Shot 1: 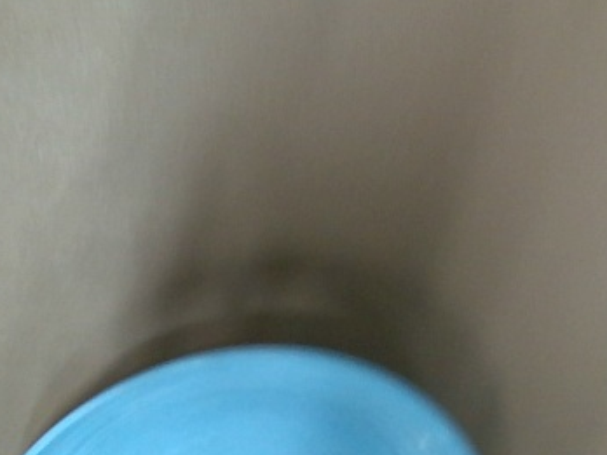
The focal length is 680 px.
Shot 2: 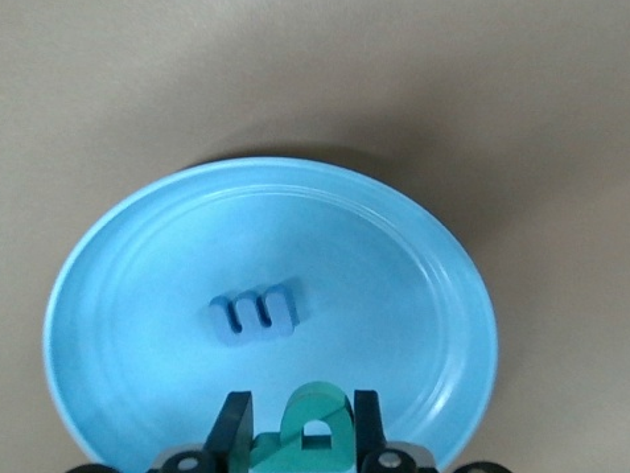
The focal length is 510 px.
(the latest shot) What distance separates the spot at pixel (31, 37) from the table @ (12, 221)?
0.079 metres.
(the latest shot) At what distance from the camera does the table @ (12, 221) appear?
0.226 metres.
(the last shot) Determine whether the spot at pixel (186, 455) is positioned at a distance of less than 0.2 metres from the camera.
Yes.
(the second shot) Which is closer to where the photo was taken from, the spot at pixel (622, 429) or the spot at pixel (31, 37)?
The spot at pixel (31, 37).
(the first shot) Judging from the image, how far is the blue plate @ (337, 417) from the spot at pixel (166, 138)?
0.121 metres.
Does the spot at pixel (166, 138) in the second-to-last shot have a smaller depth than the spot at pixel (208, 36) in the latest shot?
No.
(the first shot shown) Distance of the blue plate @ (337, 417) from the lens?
0.257 metres.
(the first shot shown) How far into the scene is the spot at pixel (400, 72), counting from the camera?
0.254 metres.
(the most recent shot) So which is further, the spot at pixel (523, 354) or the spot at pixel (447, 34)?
The spot at pixel (523, 354).
